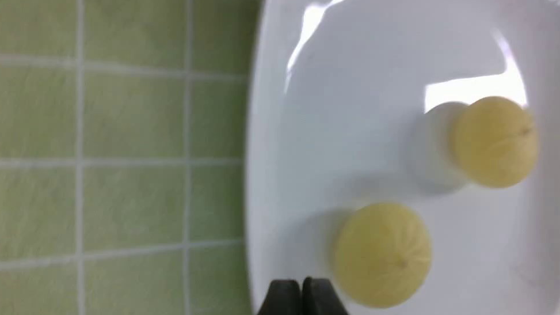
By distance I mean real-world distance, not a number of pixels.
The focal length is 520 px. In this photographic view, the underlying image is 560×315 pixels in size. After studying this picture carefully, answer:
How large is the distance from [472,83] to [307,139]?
0.12 m

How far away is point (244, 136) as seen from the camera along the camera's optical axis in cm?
25.8

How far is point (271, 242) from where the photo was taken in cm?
26.2

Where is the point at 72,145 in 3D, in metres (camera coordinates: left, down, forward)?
(0.088, -0.005, 0.223)

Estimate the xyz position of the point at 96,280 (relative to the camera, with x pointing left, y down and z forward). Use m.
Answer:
(0.081, 0.055, 0.230)

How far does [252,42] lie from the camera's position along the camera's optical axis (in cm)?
25.8

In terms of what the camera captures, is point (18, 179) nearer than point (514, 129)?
Yes

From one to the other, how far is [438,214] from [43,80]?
224 millimetres

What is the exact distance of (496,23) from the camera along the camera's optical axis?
0.32m

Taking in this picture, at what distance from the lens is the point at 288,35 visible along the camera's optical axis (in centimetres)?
25.4

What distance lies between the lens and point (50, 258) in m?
0.22

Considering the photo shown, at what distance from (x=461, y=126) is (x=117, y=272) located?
21.1cm

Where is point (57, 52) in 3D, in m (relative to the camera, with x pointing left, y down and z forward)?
(0.092, -0.043, 0.219)

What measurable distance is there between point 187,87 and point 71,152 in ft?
0.19

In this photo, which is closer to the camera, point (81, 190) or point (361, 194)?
point (81, 190)

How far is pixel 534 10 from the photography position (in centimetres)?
33.4

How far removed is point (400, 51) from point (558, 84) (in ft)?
0.47

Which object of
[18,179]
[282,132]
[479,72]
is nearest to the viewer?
[18,179]

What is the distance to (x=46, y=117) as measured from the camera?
0.22 m

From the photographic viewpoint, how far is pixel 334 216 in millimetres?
277

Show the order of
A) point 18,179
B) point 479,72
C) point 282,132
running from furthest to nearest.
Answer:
point 479,72
point 282,132
point 18,179

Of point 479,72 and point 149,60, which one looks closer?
point 149,60

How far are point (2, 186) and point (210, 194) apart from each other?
8.9 centimetres
